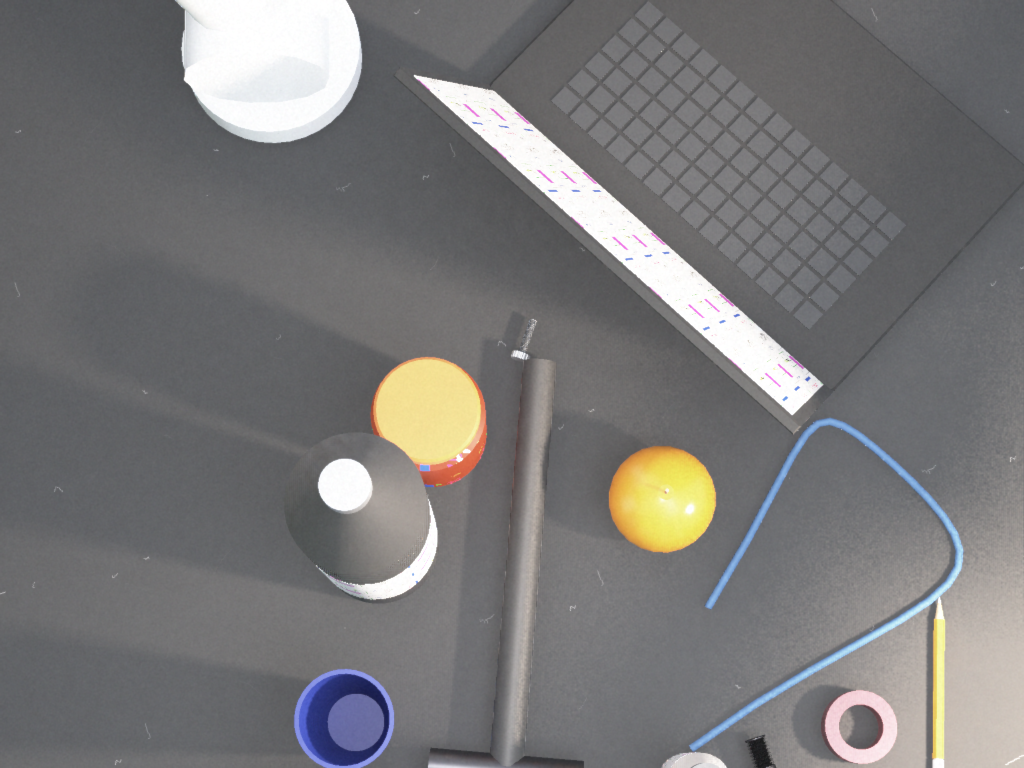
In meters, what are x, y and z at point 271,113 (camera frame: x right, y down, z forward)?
(-0.181, -0.203, 1.428)

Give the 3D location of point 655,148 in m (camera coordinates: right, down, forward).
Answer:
(0.109, -0.179, 1.447)

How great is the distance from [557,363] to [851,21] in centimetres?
35.2

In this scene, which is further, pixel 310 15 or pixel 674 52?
pixel 674 52

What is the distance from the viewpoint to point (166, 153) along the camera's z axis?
4.783 ft

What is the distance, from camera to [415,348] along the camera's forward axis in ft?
4.689

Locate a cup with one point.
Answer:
(344, 719)

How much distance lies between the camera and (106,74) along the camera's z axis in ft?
4.823

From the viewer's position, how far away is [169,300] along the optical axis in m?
1.436

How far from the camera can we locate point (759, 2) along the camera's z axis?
1.471 metres

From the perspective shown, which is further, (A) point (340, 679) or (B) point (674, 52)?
(B) point (674, 52)

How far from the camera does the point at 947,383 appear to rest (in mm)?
1426

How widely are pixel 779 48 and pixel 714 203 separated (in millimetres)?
135

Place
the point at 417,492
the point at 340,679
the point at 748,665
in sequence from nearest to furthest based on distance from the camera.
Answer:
the point at 417,492, the point at 340,679, the point at 748,665

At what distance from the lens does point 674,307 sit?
1230 mm

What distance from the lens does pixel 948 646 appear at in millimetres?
1388

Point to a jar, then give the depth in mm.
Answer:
[432,418], 1311 mm

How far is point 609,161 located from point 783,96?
14.4 centimetres

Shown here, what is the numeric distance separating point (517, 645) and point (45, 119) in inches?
21.40
